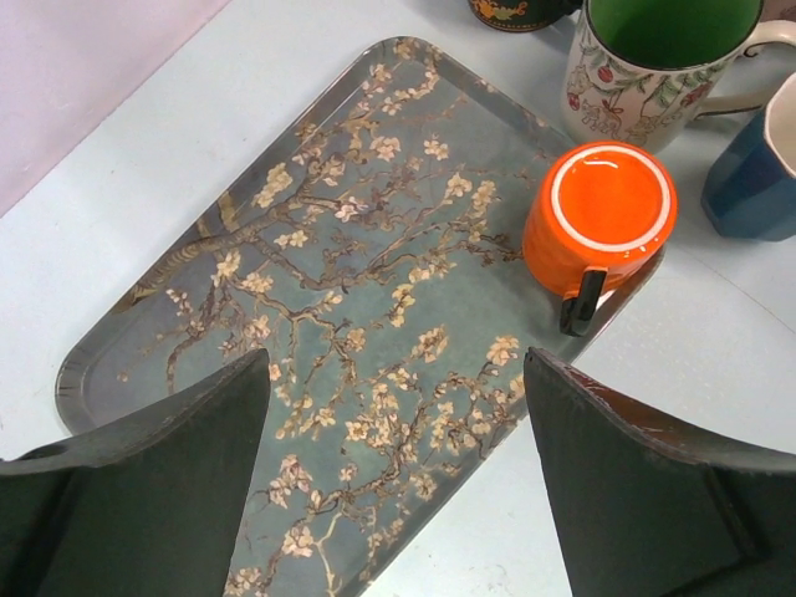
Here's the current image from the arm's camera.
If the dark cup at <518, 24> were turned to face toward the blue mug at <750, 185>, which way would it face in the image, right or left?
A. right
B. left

A

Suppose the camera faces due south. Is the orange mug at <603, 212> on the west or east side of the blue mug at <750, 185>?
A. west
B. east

B

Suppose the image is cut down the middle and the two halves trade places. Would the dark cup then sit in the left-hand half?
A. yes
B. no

A

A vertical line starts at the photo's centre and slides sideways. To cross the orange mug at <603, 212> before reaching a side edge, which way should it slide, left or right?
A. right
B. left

A

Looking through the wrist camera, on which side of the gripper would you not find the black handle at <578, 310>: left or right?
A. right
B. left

B

